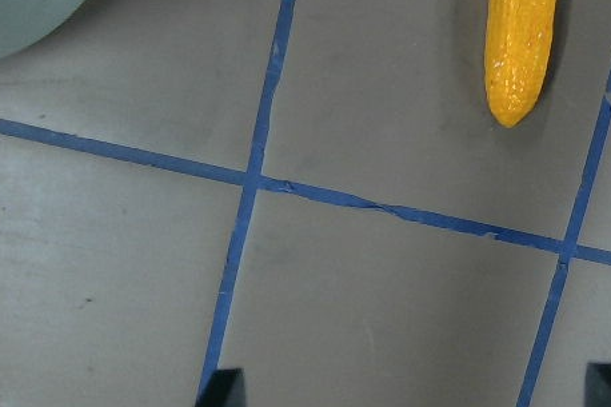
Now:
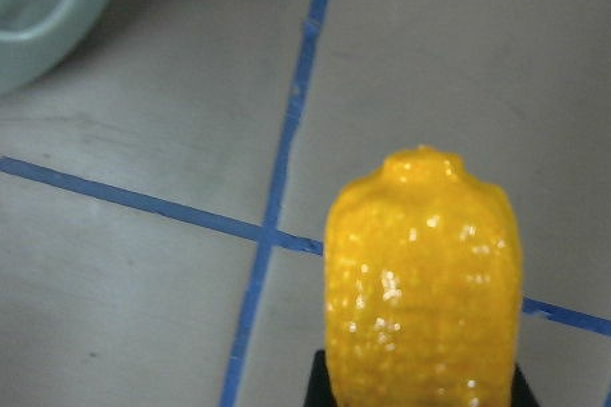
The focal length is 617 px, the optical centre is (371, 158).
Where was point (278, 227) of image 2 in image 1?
[261, 172]
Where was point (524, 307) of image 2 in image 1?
[478, 231]
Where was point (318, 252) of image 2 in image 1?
[297, 193]
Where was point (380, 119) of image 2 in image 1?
[351, 72]
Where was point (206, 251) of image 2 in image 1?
[197, 197]
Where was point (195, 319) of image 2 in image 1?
[188, 260]
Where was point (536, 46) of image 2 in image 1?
[481, 6]
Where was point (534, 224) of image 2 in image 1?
[483, 159]
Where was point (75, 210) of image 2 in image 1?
[71, 165]
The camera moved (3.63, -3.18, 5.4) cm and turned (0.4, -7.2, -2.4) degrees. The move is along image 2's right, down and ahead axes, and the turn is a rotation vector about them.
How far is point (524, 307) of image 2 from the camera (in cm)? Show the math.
Match in image 1: (478, 231)
Lens distortion: small
Corrected for the turn = (478, 231) rotated by (-0.4, 7.2, 2.4) degrees = (557, 244)
Disparity in y = 244 - 307 = -63 px
Pixels from centre = 244 - 158 = 86 px
Depth = (focal length * move down - pixels from centre * move ahead) / disparity = (617 * (-3.18) - 86 * 5.4) / (-63) = (-1962.06 - 464.4) / (-63) = -2426.46 / (-63) = 38.5 cm
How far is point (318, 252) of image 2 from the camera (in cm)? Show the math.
Match in image 1: (297, 193)
Lens distortion: small
Corrected for the turn = (297, 193) rotated by (-0.4, 7.2, 2.4) degrees = (373, 196)
Disparity in y = 196 - 252 = -56 px
Pixels from centre = 196 - 158 = 38 px
Depth = (focal length * move down - pixels from centre * move ahead) / disparity = (617 * (-3.18) - 38 * 5.4) / (-56) = (-1962.06 - 205.2) / (-56) = -2167.26 / (-56) = 38.7 cm
